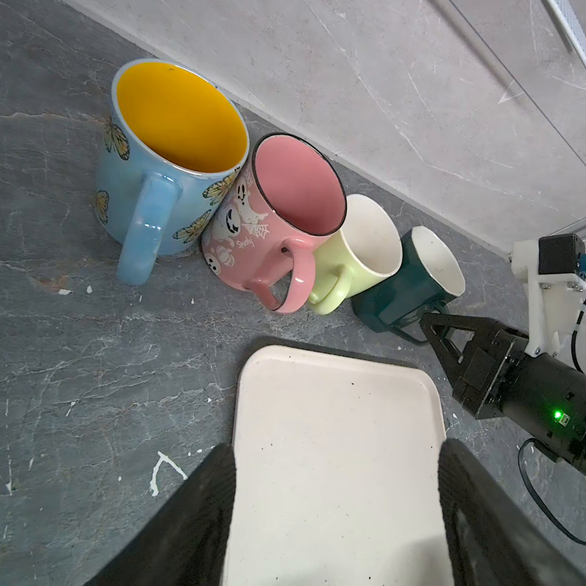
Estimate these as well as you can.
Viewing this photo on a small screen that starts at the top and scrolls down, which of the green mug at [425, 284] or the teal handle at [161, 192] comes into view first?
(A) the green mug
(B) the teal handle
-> (B) the teal handle
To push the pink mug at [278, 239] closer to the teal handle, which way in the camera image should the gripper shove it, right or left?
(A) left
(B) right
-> (A) left
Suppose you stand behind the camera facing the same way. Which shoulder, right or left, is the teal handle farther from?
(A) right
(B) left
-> (A) right
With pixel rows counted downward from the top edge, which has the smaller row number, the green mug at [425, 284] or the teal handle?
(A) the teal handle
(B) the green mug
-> (A) the teal handle
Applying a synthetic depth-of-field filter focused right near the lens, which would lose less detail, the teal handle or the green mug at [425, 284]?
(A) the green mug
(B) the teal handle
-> (B) the teal handle
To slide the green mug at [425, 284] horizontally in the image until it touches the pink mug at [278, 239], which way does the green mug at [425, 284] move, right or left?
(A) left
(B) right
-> (A) left
